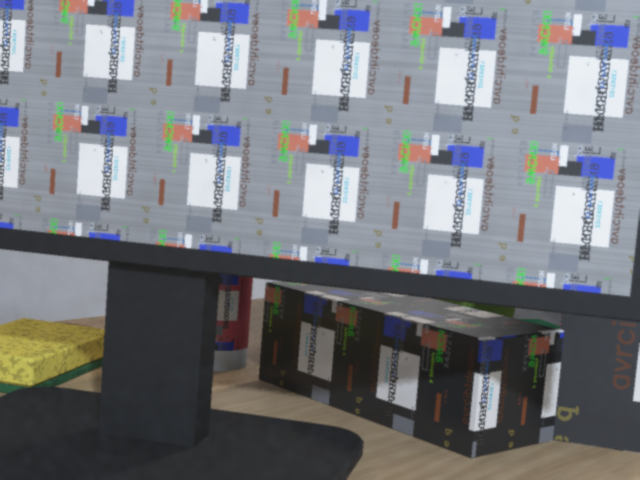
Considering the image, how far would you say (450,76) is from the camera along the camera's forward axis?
53.5cm

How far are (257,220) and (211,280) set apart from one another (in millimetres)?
51

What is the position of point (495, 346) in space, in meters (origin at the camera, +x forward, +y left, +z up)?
(0.645, -0.102, -0.062)

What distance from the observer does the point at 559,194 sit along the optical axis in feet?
1.73

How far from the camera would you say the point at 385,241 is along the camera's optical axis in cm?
55.0

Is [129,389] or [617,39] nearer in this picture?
[617,39]

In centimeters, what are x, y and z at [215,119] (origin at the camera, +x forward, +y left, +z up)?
(56.4, 5.3, 6.1)

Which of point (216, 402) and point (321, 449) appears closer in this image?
point (321, 449)

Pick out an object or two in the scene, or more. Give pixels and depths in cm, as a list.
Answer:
- sponge (46,353): 71.7 cm

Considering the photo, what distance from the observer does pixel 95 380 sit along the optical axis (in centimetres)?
75.6

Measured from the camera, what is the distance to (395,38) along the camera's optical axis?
539 millimetres

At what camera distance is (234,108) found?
0.56m

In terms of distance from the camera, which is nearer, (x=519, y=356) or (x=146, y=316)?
(x=146, y=316)

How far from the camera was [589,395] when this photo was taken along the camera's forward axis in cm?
68.9

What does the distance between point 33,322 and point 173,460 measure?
281mm

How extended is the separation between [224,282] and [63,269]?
2.84 m

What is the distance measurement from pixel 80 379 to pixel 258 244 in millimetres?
250

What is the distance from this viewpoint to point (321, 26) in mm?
547
